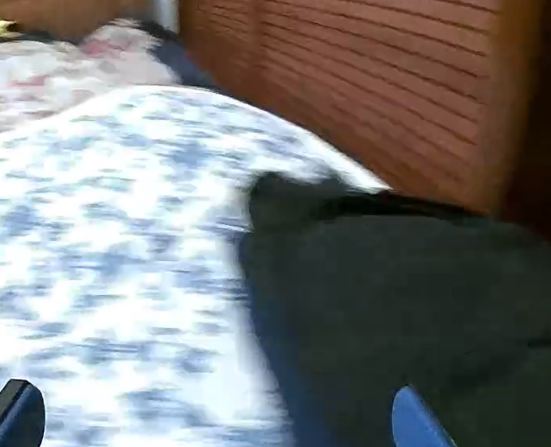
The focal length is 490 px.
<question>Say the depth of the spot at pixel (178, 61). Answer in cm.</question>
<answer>128 cm.</answer>
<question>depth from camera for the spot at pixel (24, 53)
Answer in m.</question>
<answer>1.31 m.</answer>
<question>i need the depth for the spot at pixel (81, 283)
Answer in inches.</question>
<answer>18 in.</answer>
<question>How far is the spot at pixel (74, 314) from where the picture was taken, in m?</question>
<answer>0.42 m.</answer>
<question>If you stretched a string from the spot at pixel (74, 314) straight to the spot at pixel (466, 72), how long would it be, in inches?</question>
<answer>20 in.</answer>
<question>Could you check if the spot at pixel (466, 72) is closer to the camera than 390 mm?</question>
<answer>No.</answer>
